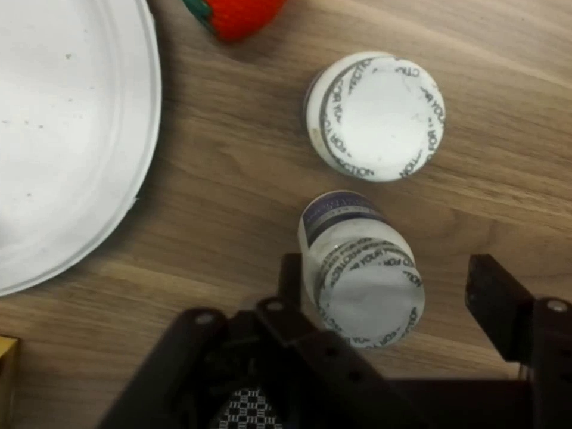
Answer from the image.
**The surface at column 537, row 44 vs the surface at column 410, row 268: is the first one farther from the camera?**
yes

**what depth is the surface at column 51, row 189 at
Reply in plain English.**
It's about 22.5 centimeters away.

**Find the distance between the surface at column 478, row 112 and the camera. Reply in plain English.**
It's roughly 22.0 centimeters from the lens.

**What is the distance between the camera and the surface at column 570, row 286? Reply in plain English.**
Looks like 24.9 centimeters.

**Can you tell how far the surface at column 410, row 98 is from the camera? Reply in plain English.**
Around 13.6 centimeters.

